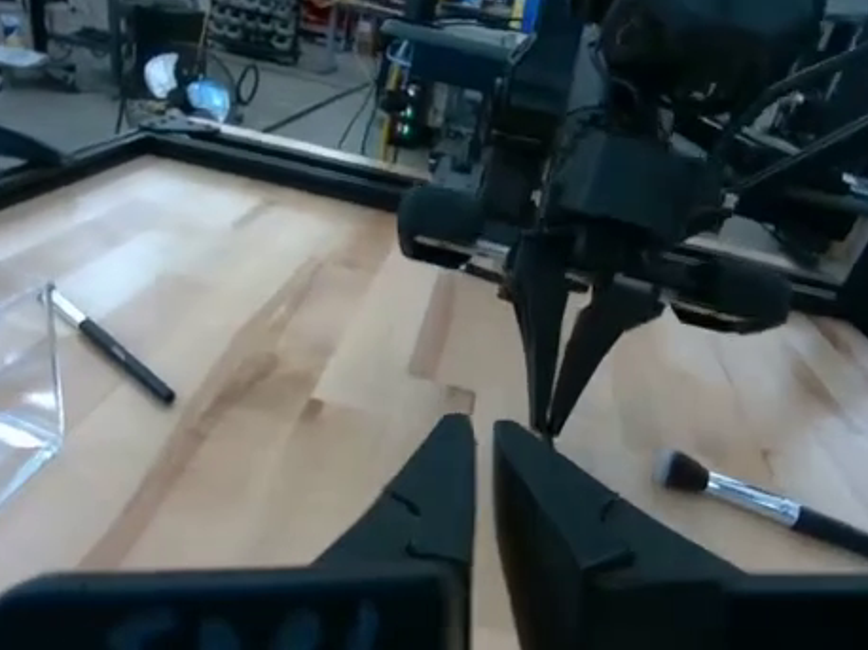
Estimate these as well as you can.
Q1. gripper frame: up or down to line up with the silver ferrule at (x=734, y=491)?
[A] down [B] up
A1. A

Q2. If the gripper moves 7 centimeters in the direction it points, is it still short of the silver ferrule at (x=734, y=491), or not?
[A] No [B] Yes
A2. B

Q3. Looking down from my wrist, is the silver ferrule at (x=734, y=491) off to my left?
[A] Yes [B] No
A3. B

